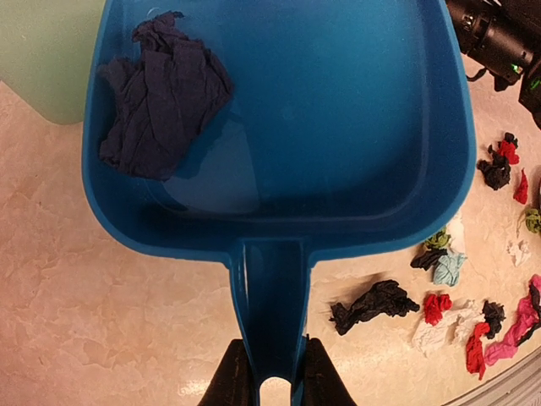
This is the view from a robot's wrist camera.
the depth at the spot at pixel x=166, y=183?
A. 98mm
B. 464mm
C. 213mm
A

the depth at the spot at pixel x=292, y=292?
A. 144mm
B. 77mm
B

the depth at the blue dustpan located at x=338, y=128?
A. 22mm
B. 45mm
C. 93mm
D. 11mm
C

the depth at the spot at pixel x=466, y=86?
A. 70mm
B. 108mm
A

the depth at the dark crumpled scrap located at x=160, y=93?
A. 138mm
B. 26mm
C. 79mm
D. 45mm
C

